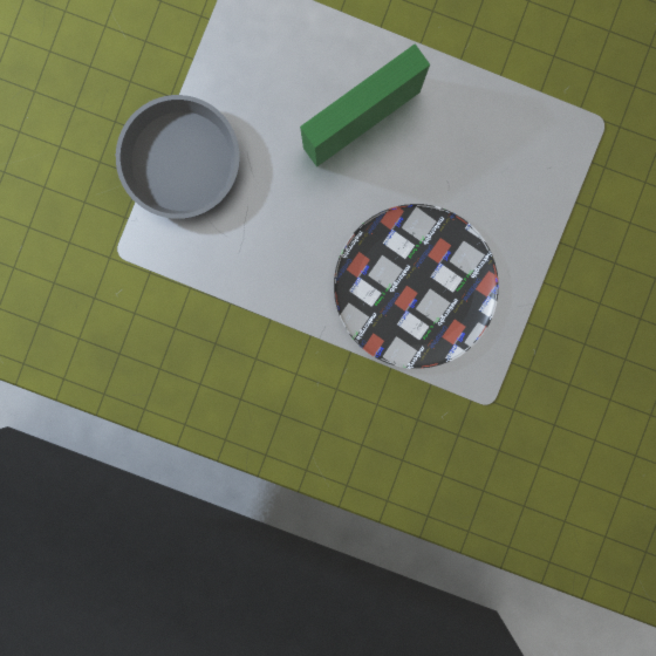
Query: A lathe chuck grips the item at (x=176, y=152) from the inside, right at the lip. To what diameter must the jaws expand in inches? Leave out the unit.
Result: 3.8
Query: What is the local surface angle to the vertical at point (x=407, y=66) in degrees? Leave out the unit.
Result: 90
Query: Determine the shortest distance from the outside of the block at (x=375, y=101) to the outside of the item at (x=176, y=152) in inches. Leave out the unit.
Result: 2.1
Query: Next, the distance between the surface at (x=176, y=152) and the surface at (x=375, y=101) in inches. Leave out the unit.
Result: 7.5
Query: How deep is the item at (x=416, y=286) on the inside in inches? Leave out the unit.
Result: 0.3
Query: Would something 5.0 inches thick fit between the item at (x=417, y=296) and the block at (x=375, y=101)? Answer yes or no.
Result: No.
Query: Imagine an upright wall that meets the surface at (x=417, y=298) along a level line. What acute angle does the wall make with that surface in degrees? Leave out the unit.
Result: 90
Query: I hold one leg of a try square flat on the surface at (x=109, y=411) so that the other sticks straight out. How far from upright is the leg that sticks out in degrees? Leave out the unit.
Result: 1
